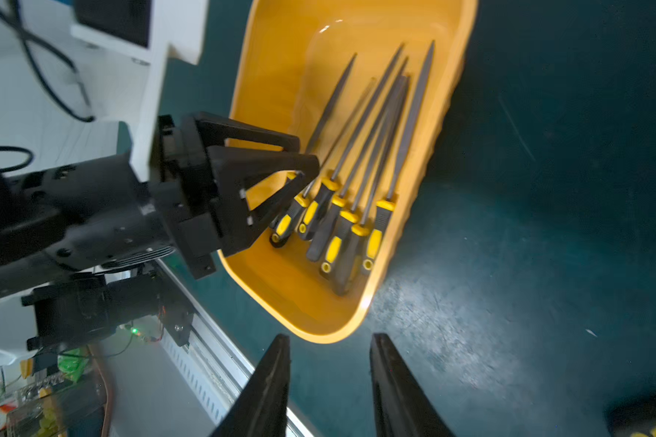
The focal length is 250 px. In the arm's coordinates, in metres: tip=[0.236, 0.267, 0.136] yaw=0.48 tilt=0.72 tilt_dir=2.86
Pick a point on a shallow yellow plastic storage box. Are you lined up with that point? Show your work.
Shallow yellow plastic storage box: pixel (308, 30)
Where the gripper would land, going straight down: (404, 281)
Gap right in the image ≈ -0.080 m
Gap up in the image ≈ 0.208 m
Image right, in the arm's axes = (cos(yaw), sin(yaw)) = (cos(0.48), sin(0.48)) = (0.887, 0.462)
Image up, in the arm's axes = (-sin(yaw), cos(yaw)) = (-0.462, 0.887)
Move = gap right × image right + gap up × image up = -0.080 × (0.887, 0.462) + 0.208 × (-0.462, 0.887) = (-0.167, 0.148) m
Target = tip + move = (0.236, 0.267) + (-0.167, 0.148) = (0.069, 0.415) m
Distance to move = √((-0.167)² + 0.148²) = 0.223 m
Lined up (within 0.02 m)? 0.223 ≥ 0.02, so no
